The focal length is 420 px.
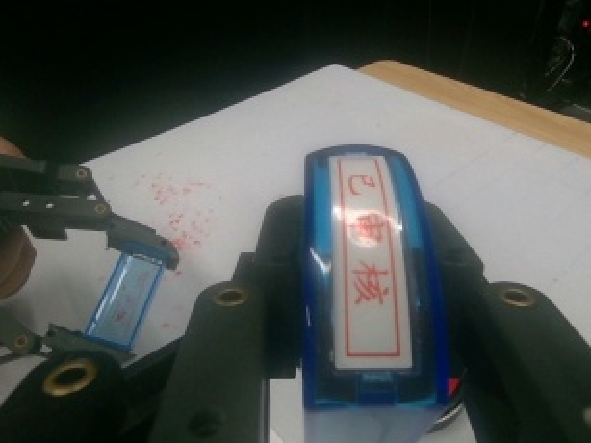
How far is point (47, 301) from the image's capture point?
0.996ft

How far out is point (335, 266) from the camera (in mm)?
79

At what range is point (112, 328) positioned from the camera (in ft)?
0.67

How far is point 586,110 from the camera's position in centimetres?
163.6

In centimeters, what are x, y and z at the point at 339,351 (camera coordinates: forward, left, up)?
(7.4, -0.8, -2.3)

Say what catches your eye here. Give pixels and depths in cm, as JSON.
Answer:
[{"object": "blue stamp", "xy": [366, 278], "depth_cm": 7.8}]

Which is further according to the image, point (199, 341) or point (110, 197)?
point (110, 197)

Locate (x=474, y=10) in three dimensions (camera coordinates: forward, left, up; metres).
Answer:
(1.295, -0.571, 0.672)

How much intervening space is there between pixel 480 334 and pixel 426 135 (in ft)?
1.23

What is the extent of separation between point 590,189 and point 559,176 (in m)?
0.03

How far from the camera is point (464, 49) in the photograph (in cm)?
137.7

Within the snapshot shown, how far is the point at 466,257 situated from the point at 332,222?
2.7 cm

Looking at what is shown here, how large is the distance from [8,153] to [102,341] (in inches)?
4.70

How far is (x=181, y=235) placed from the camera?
34.0cm

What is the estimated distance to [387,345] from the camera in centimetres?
7.3

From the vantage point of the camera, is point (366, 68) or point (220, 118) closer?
point (220, 118)

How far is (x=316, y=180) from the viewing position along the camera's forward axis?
92 mm
